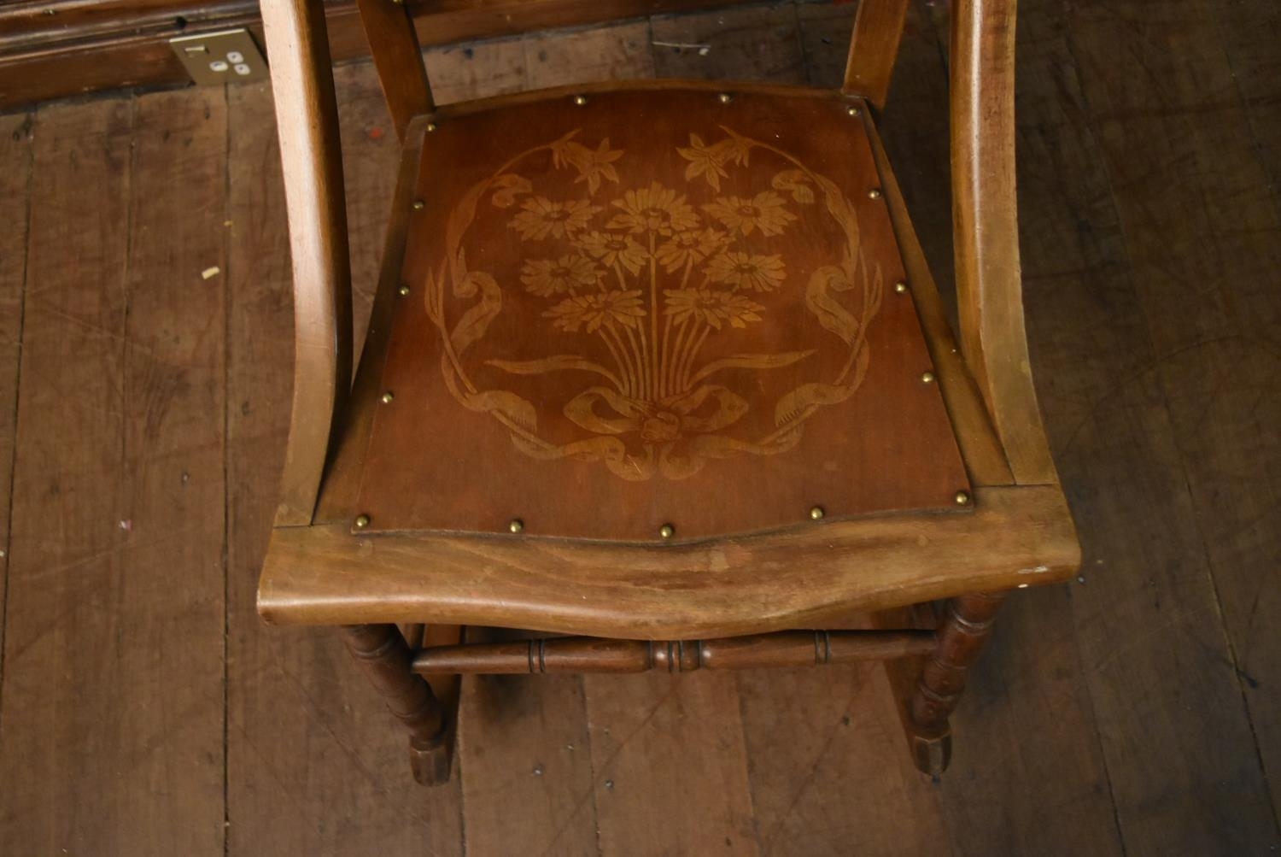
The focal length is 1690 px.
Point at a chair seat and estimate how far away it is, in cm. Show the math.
Location: (656, 390)
Opposite edges: (355, 390), (976, 390)
Size in the image = 976 - 355 = 621 px
Actual size: about 35.2 cm
Depth = focal length * actual size / size in the image = 1690 * 35.2 / 621 = 95.8 cm
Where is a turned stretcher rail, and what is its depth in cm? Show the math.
Location: (679, 654)
Opposite edges: (414, 661), (932, 646)
Size in the image = sqrt((932 - 414)^2 + (661 - 646)^2) = 518 px
Actual size: about 32.8 cm
Depth = focal length * actual size / size in the image = 1690 * 32.8 / 518 = 107.0 cm
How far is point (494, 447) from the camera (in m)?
0.948
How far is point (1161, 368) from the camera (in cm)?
133.6
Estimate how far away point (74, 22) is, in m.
1.397
